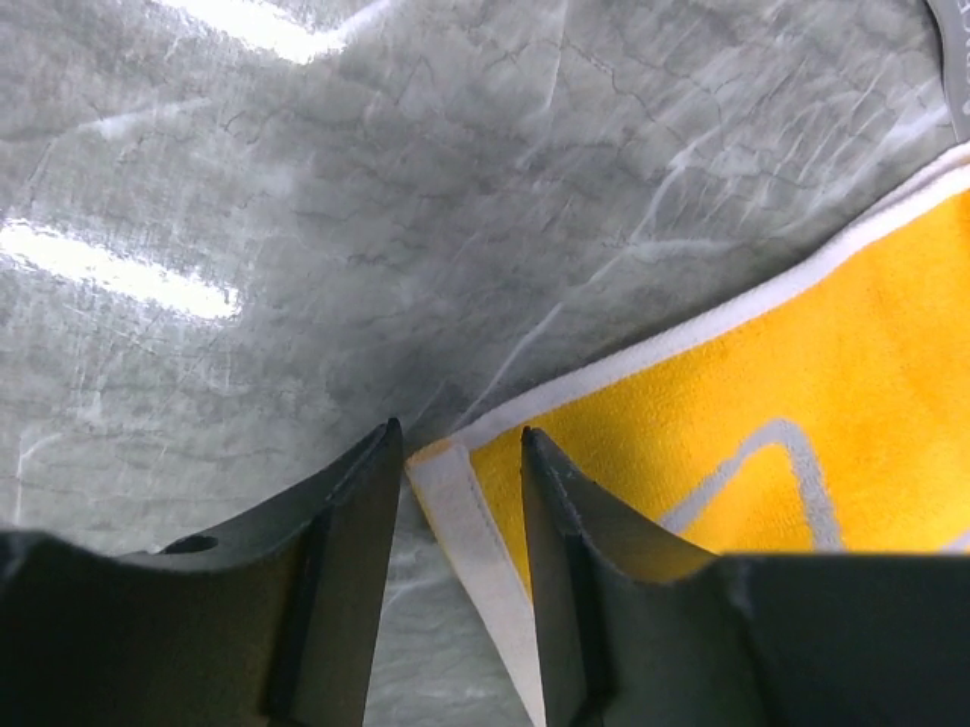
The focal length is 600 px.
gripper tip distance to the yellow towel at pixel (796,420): 0.093 m
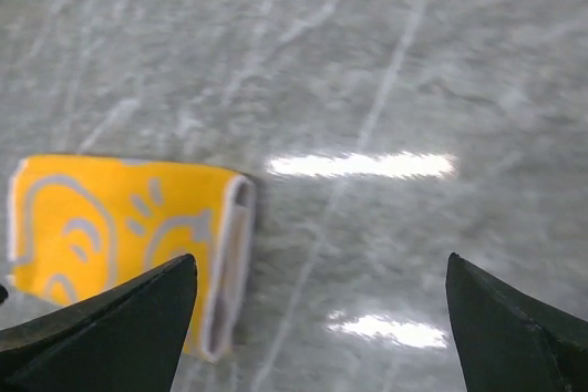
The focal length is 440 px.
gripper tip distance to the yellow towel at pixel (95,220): 0.272 m
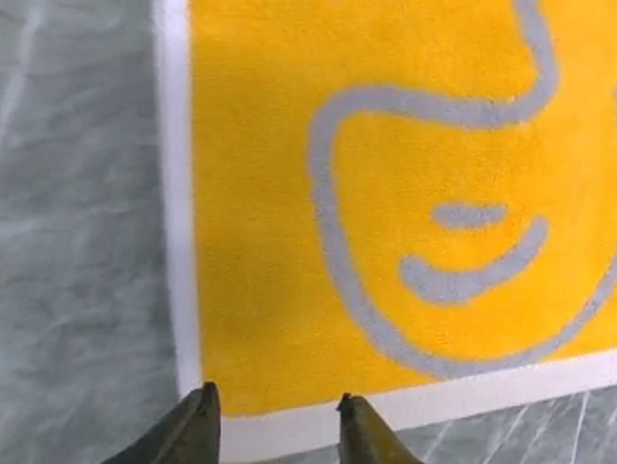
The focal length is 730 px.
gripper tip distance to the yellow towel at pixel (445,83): 0.113 m
